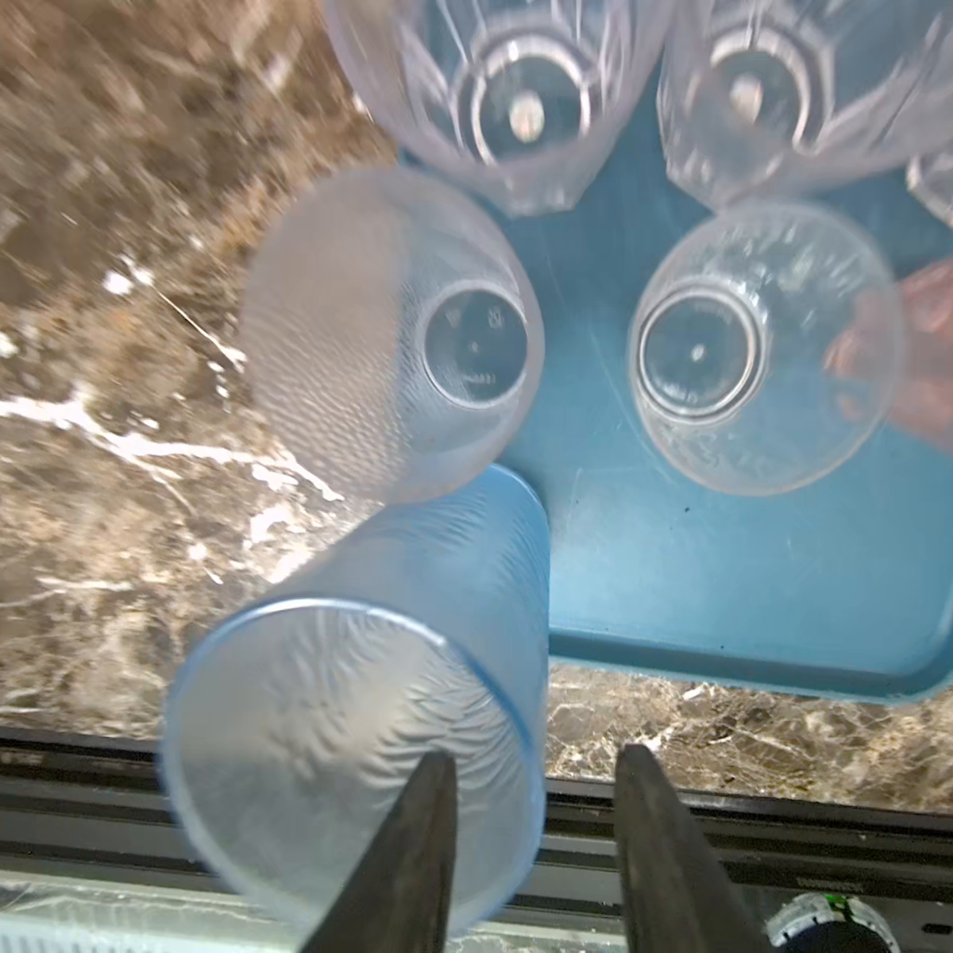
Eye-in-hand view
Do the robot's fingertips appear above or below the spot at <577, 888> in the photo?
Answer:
above
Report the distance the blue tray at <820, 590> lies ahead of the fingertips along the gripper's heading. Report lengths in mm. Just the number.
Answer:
136
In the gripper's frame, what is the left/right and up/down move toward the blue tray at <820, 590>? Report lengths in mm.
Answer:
right by 130 and down by 67
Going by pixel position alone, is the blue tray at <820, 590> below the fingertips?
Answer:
no
